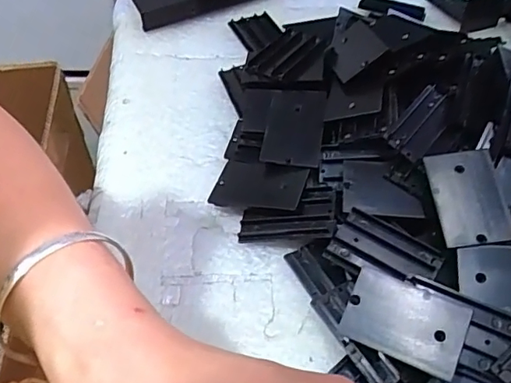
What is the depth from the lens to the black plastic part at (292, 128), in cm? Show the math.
Edge pixels: (293, 90), (293, 166)
Physical span across the view ≈ 4.8 cm
Span in pixels = 166 − 90 = 76 px
Focal length ≈ 540 px
Depth = focal length × physical span ÷ span in pixels = 540 × 4.8 ÷ 76 = 34.1 cm
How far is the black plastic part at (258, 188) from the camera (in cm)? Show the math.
Edge pixels: (216, 182), (304, 188)
Physical span across the view ≈ 5.3 cm
Span in pixels = √((304 − 216)² + (188 − 182)²) = 88 px
Depth = focal length × physical span ÷ span in pixels = 540 × 5.3 ÷ 88 = 32.5 cm
